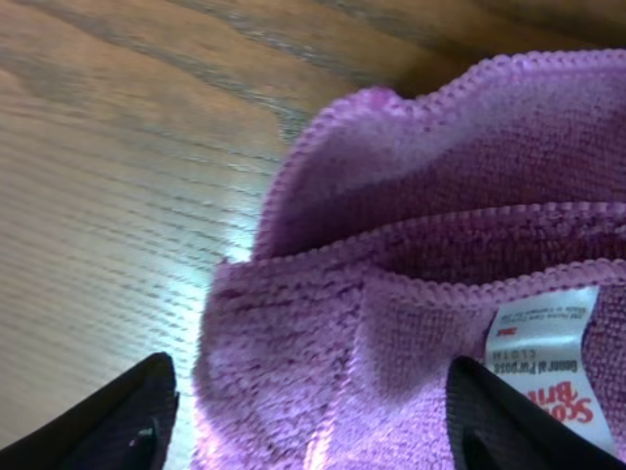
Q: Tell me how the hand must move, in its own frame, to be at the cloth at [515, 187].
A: 4.6 centimetres to the right, 4.2 centimetres up, 1.7 centimetres forward
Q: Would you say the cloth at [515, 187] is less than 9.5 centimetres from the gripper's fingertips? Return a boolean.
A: true
